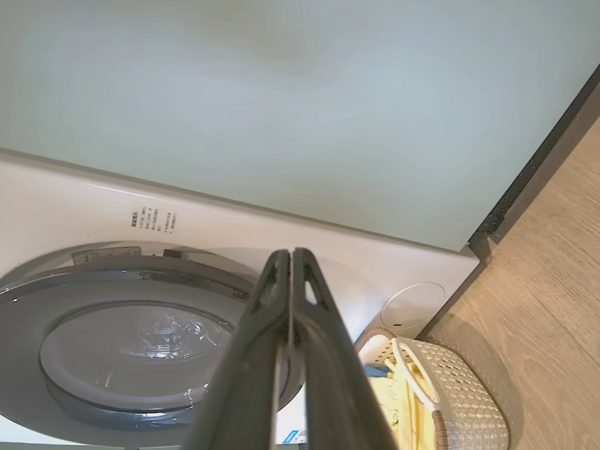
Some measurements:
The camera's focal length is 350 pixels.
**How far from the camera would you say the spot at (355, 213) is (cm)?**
That's 42.8 centimeters.

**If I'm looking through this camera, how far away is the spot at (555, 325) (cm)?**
Approximately 44.3 centimeters.

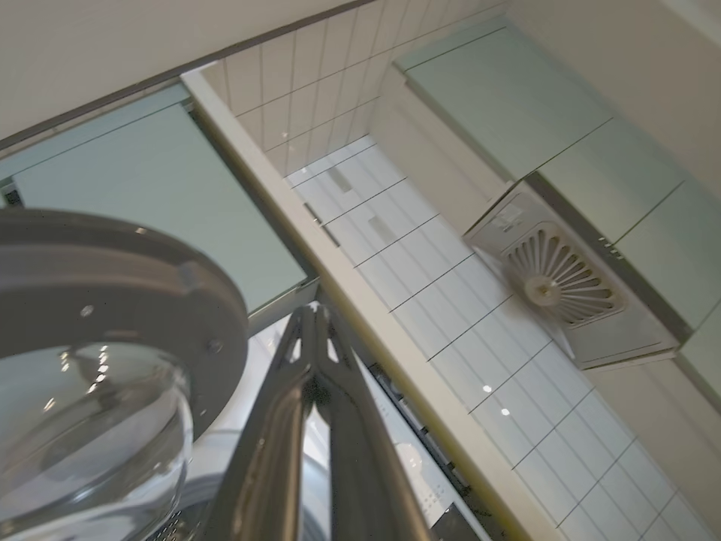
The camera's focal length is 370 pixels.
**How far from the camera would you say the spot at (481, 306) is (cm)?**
That's 137.8 centimeters.

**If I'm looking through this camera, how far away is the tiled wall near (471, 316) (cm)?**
Approximately 135.5 centimeters.

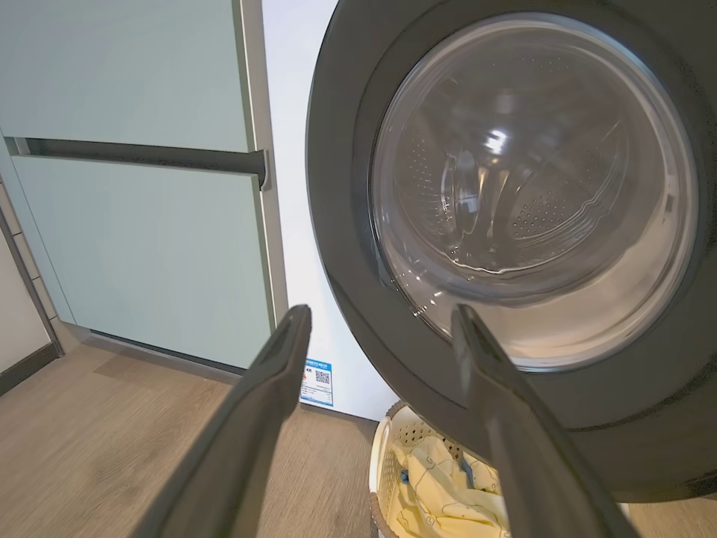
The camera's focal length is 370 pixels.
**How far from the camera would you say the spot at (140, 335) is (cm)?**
That's 79.9 centimeters.

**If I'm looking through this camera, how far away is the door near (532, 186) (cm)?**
Approximately 40.7 centimeters.

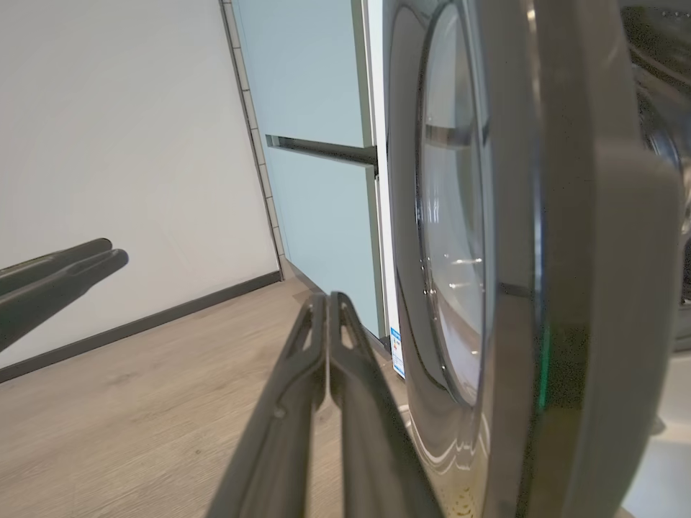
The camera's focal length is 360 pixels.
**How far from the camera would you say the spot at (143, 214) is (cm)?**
That's 102.7 centimeters.

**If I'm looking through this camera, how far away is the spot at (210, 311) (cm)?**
Approximately 112.8 centimeters.

